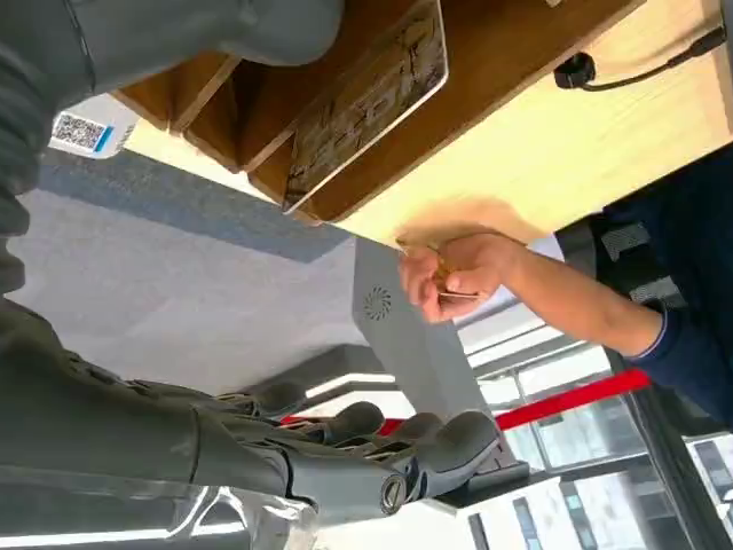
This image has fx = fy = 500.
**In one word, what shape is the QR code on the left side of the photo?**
Square

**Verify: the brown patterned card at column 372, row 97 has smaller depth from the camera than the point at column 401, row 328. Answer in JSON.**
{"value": true}

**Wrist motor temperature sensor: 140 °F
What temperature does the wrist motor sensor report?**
140 °F

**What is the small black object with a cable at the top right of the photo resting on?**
A light wooden surface

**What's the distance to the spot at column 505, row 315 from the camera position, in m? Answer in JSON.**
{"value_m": 3.59}

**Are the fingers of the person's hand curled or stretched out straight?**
The person's fingers are curled.

